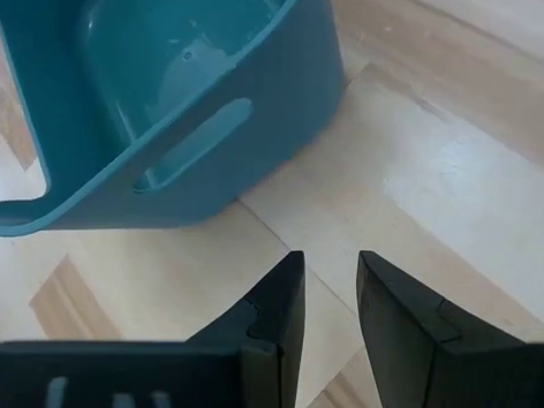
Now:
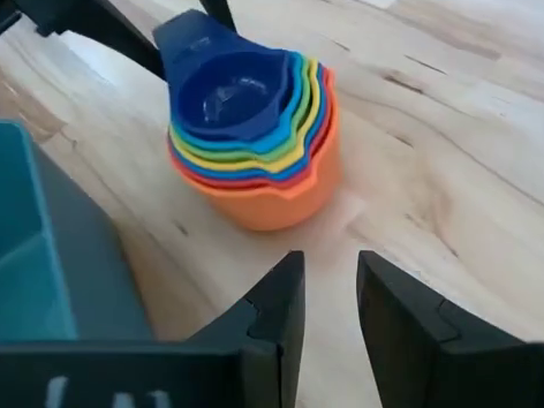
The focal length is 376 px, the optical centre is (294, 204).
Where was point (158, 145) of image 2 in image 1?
out of view
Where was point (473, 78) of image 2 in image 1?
out of view
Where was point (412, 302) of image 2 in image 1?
on the gripper
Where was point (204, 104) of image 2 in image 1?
moved
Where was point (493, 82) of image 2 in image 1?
out of view
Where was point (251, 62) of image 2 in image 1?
moved
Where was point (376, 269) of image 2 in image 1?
on the gripper
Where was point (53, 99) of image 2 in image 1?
out of view
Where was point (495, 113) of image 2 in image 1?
out of view
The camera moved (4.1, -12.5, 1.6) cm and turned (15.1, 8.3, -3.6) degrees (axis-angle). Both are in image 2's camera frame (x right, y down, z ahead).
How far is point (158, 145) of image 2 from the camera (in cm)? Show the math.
Match in image 1: out of view, so can't triangulate
Depth by eye ~ 26.6 cm
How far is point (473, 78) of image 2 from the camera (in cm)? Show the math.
Match in image 1: out of view, so can't triangulate
Depth by eye ~ 23.3 cm
